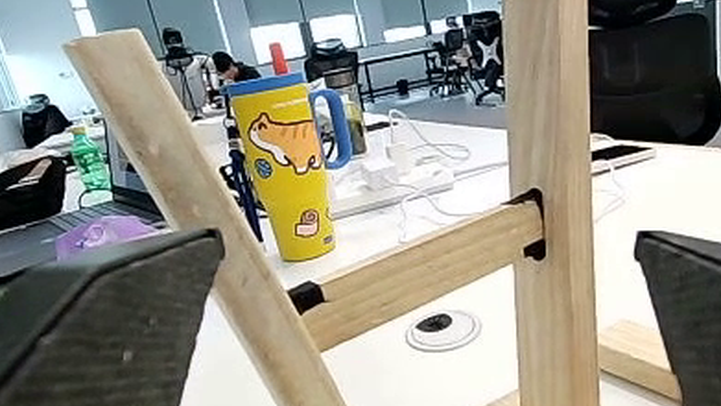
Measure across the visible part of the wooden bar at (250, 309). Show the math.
Physical size ≈ 1.9 cm
Opposite edges: (230, 322), (284, 290)
Apparent size = √((284 - 230)² + (322 - 290)²) = 63 px
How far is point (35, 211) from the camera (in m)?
1.107
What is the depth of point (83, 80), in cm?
15.0
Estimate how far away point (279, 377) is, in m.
0.178
